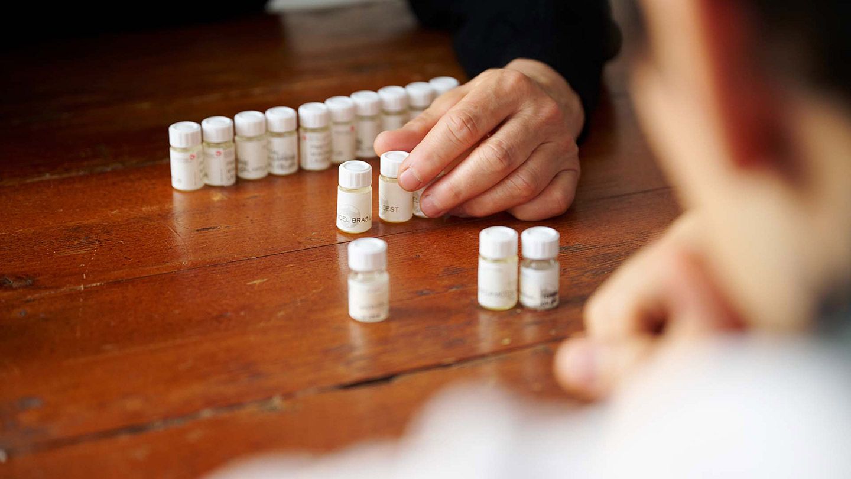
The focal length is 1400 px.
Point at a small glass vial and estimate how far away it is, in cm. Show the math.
Position in the image: (498, 268)
Opposite edges: (497, 310), (498, 226)
Apparent span = sqrt((498 - 497)^2 + (310 - 226)^2) = 84 px
True span ≈ 4.6 cm
Depth = focal length * true span / apparent span = 1400 * 4.6 / 84 = 76.7 cm
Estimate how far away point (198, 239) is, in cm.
85.9
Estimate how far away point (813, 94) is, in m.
0.491
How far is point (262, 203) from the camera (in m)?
0.922
